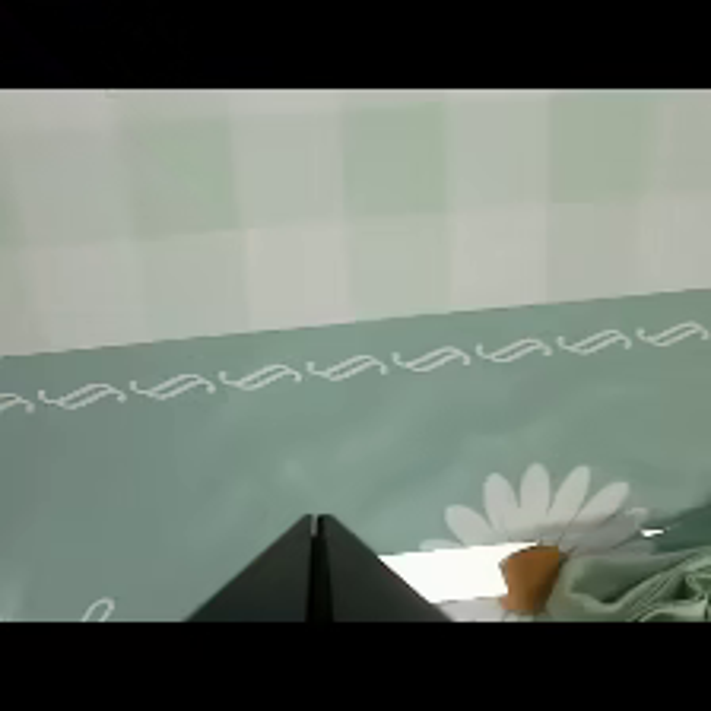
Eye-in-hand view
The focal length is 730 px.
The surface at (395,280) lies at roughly 300 mm from the camera.
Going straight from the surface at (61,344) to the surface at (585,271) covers 220 mm.
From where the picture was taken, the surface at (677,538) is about 362 mm away.
